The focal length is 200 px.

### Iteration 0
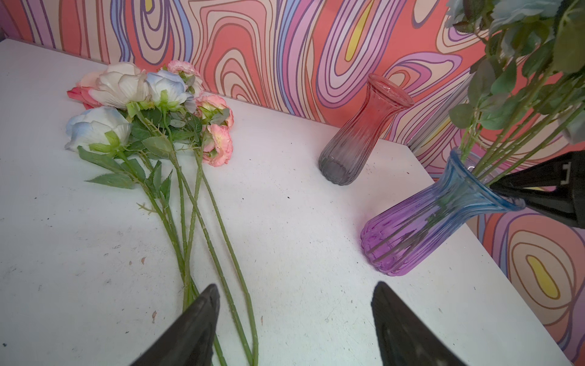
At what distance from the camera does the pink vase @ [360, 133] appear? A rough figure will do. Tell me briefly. The depth of the pink vase @ [360, 133] is 42cm.
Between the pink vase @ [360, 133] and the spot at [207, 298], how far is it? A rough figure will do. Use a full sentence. From the spot at [207, 298] to the pink vase @ [360, 133] it is 40cm.

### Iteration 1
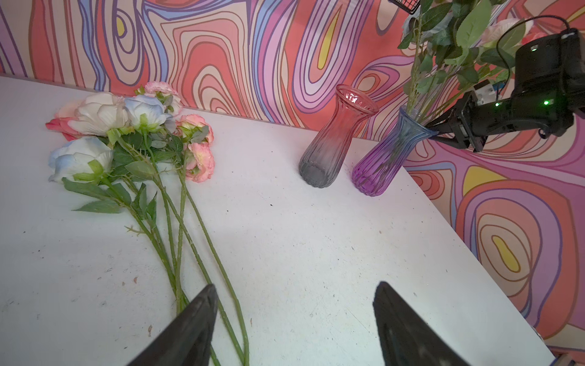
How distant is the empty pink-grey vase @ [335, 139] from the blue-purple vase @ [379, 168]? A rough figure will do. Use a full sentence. Measured in 3D, the distance from the blue-purple vase @ [379, 168] to the empty pink-grey vase @ [335, 139] is 17cm.
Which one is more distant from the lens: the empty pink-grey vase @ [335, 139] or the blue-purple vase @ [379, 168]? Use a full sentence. Seen from the camera, of the empty pink-grey vase @ [335, 139] and the blue-purple vase @ [379, 168] the further one is the blue-purple vase.
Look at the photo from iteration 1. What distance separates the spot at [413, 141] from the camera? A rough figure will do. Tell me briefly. The depth at the spot at [413, 141] is 48cm.
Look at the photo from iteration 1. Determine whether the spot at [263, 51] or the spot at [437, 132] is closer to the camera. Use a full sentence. For the spot at [263, 51] versus the spot at [437, 132], closer to the camera is the spot at [437, 132].
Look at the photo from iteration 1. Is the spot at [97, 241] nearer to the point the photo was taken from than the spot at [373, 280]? yes
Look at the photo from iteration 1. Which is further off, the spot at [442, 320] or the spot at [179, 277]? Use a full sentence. Of the spot at [442, 320] and the spot at [179, 277], the one with the larger depth is the spot at [442, 320].
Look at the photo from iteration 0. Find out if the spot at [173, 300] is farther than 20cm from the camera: yes
